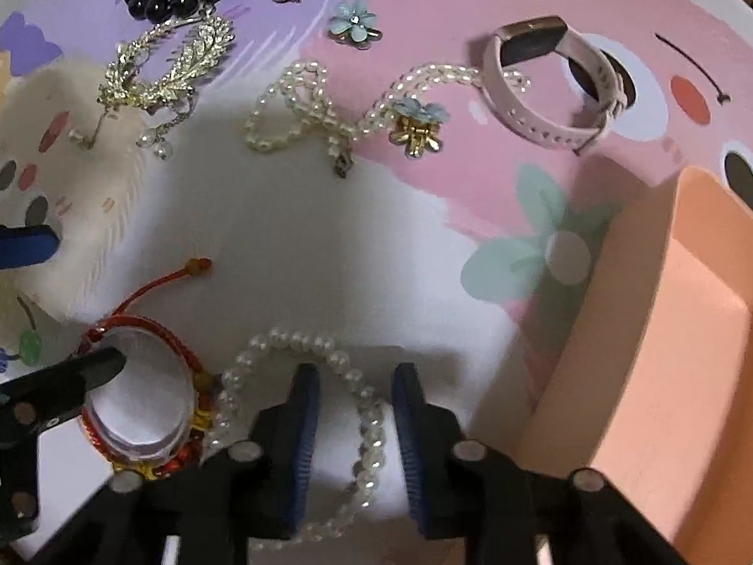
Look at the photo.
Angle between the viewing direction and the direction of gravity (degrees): 10 degrees
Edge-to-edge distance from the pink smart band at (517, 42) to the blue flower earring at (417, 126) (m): 0.019 m
